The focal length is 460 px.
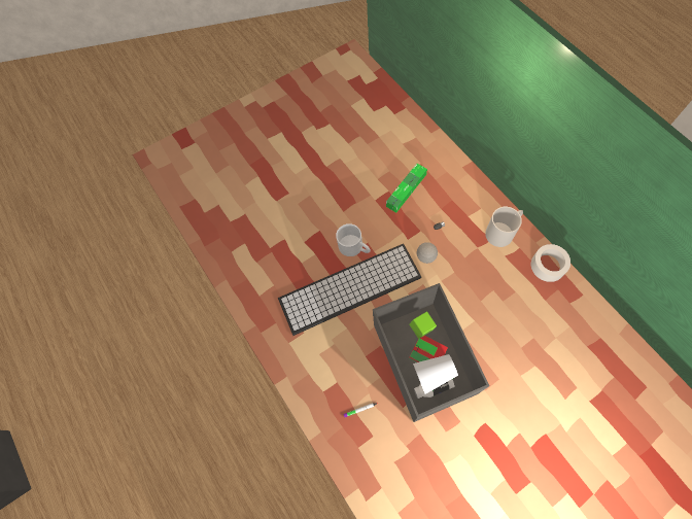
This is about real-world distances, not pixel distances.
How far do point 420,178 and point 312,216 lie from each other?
1.280 ft

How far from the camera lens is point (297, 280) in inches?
57.98

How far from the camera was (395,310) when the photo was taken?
1.312m

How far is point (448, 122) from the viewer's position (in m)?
1.742

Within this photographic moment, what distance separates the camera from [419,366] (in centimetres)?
116.2

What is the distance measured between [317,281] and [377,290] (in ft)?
0.624

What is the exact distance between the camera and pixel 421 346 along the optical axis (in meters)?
1.238

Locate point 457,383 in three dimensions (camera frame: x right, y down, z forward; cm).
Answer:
(32.4, 35.9, 130.1)

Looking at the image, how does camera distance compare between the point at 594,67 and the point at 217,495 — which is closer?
the point at 594,67

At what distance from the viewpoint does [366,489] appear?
3.998 ft

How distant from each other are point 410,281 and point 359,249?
0.192m

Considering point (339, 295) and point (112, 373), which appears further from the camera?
point (112, 373)

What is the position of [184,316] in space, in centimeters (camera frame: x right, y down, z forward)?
(-79.1, 28.4, 235.1)

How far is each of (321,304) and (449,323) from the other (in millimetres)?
392

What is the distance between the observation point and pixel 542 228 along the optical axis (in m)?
1.584

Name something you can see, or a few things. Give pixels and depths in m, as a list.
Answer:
- cube [422, 324]: 1.213 m
- box [406, 187]: 1.534 m
- keyboard [348, 288]: 1.429 m
- mug [350, 238]: 1.512 m

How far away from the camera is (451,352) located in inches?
52.64

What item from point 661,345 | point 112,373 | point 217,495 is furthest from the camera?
point 112,373
